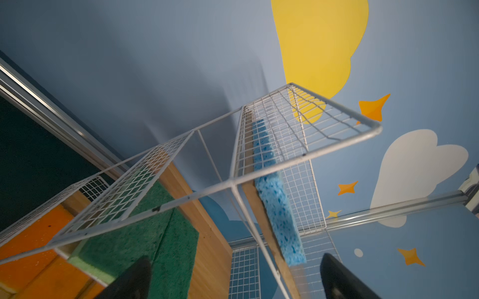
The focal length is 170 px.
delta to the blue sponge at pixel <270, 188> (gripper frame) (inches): right: 0.8; up: 1.0; forward: 0.9
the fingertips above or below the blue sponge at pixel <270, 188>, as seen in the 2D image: below
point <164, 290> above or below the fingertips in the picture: below
